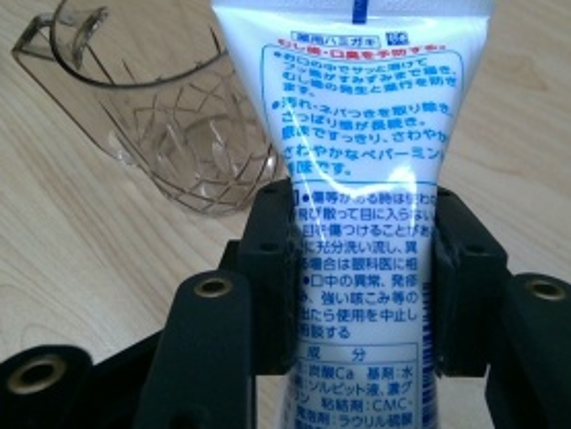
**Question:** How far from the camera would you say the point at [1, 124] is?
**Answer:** 28.6 cm

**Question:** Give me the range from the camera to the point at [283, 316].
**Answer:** 7.8 cm

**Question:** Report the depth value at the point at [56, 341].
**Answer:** 21.7 cm

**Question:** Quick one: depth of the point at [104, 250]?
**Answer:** 23.6 cm

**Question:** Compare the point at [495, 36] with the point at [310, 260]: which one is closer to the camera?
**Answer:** the point at [310, 260]

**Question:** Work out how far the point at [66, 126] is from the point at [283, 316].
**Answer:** 25.1 cm

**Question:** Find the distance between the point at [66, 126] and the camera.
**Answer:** 28.0 cm

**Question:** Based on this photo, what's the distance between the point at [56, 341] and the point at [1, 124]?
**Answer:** 15.1 cm

